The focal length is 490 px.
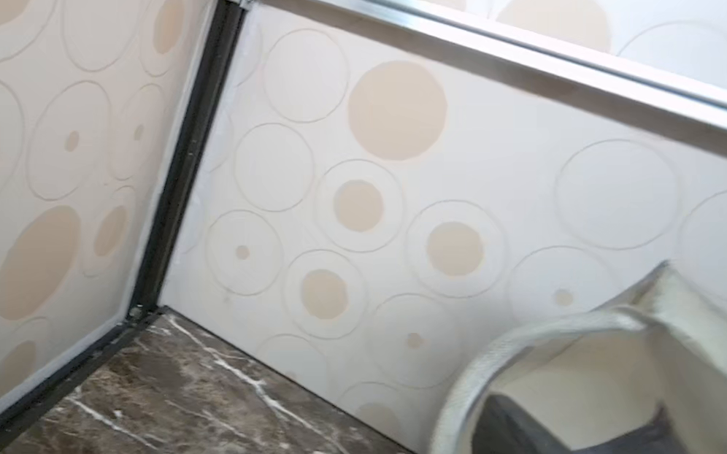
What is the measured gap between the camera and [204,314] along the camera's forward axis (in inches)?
25.41

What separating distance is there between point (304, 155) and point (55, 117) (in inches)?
12.10

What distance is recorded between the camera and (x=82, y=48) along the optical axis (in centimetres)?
33.3

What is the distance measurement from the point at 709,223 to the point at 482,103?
0.224 meters

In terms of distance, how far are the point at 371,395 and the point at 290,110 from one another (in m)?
0.333

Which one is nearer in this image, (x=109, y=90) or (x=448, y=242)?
(x=109, y=90)

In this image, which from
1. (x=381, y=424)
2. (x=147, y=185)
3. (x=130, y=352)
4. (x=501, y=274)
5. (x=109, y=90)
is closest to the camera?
(x=109, y=90)

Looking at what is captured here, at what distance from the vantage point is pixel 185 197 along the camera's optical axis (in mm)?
596

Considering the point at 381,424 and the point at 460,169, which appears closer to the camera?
the point at 460,169

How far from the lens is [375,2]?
0.525 m

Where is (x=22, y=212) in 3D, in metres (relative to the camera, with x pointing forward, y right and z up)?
(0.341, -0.270, 0.007)

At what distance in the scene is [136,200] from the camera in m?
0.539

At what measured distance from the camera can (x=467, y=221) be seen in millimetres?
597

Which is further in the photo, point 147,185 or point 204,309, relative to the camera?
point 204,309

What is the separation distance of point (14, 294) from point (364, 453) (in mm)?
380

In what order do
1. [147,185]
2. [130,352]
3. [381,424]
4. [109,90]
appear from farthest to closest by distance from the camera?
[381,424] > [147,185] > [130,352] > [109,90]

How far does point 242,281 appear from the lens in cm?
63.3

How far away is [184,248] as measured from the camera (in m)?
0.630

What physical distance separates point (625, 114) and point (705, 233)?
12.6 centimetres

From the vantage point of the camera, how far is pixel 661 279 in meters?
0.395

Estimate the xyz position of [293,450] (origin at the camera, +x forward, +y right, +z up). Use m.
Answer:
(0.510, -0.075, -0.199)

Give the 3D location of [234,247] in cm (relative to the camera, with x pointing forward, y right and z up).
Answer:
(62.5, -16.7, -2.5)

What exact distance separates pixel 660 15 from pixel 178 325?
0.582m
